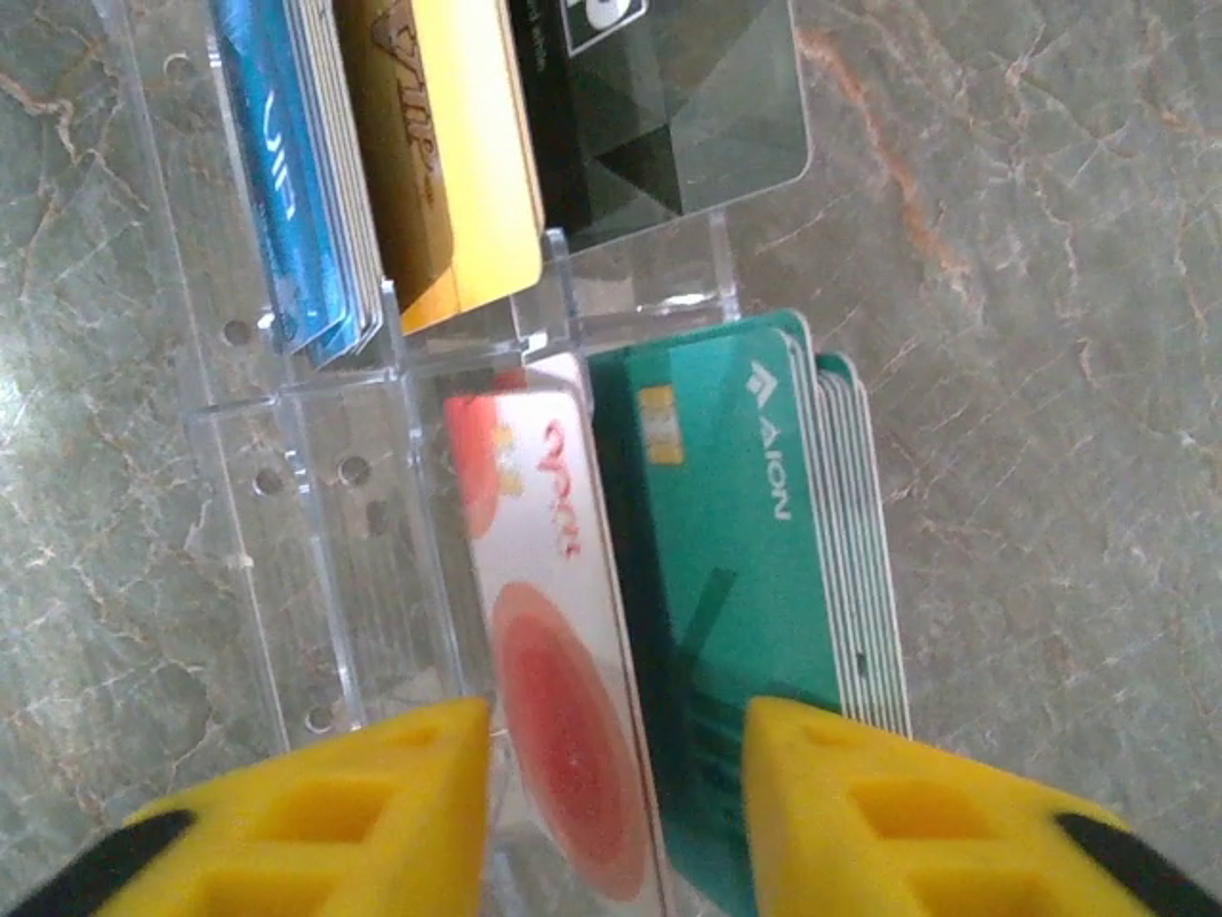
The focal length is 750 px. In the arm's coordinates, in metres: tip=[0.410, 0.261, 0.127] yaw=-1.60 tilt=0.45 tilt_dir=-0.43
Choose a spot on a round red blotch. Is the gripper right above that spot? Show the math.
Round red blotch: pixel (564, 652)
Going straight down, the gripper lands at: (610, 709)
Offset right in the image ≈ -0.004 m
Offset up in the image ≈ 0.004 m
Image right, in the arm's axes = (cos(yaw), sin(yaw)) = (cos(-1.60), sin(-1.60)) = (-0.029, -1.000)
Image up, in the arm's axes = (-sin(yaw), cos(yaw)) = (1.000, -0.029)
Move = offset right · image right + offset up · image up = -0.004 · (-0.029, -1.000) + 0.004 · (1.000, -0.029) = (0.004, 0.004) m
Target = tip + move = (0.410, 0.261) + (0.004, 0.004) = (0.414, 0.265) m
Distance to move = √(0.004² + 0.004²) = 0.006 m
Lined up (within 0.02 m)? 0.006 < 0.02, so yes
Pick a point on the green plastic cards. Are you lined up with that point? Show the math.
Green plastic cards: pixel (764, 537)
Going straight down, the gripper lands at: (610, 709)
Offset right in the image ≈ 0.017 m
Offset up in the image ≈ 0.025 m
Image right, in the arm's axes = (cos(yaw), sin(yaw)) = (cos(-1.60), sin(-1.60)) = (-0.029, -1.000)
Image up, in the arm's axes = (-sin(yaw), cos(yaw)) = (1.000, -0.029)
Move = offset right · image right + offset up · image up = 0.017 · (-0.029, -1.000) + 0.025 · (1.000, -0.029) = (0.025, -0.018) m
Target = tip + move = (0.410, 0.261) + (0.025, -0.018) = (0.435, 0.243) m
Distance to move = √(0.025² + (-0.018)²) = 0.031 m
Lined up (within 0.02 m)? 0.031 ≥ 0.02, so no
